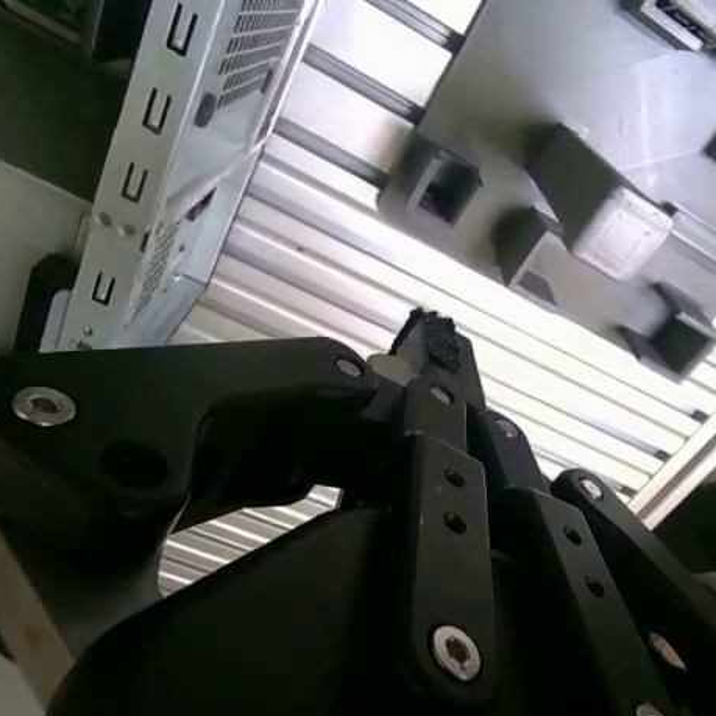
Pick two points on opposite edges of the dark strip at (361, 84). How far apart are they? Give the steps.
Actual span ~ 6.6 cm
Edges: (306, 52), (421, 118)
Apparent span = sqrt((421 - 306)**2 + (118 - 52)**2) = 133 px
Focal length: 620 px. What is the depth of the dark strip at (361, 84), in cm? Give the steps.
Distance from the camera = focal length * actual span / apparent span = 620 * 6.6 / 133 = 30.8 cm
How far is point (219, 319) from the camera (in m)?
0.388
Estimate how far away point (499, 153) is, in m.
0.331
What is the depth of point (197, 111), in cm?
17.5
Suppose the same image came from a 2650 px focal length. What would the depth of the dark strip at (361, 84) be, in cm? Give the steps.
Distance from the camera = focal length * actual span / apparent span = 2650 * 6.6 / 133 = 131.5 cm
